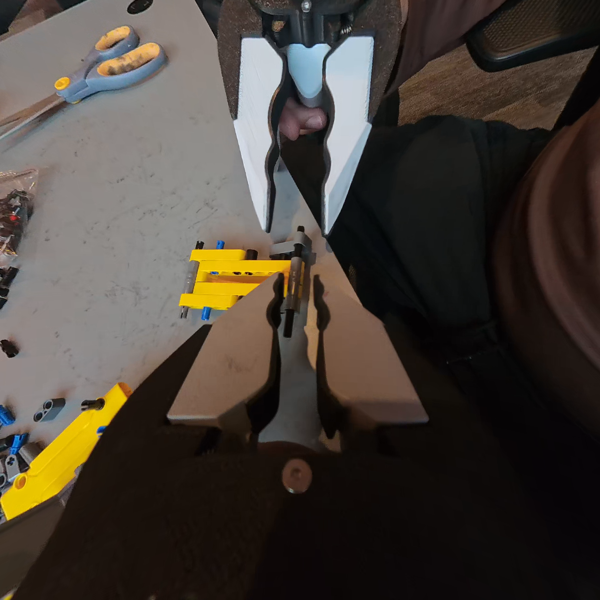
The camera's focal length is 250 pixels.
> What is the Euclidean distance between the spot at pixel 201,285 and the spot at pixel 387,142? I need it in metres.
0.268 metres or so.
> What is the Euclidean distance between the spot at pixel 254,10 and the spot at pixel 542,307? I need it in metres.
0.264 metres or so.
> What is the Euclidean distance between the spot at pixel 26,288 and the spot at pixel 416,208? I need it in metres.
0.358 metres or so.
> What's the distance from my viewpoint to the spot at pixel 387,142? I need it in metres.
Around 0.287 metres.
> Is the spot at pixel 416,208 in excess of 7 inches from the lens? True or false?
True
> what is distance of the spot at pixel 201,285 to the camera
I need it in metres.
It's 0.161 metres away.
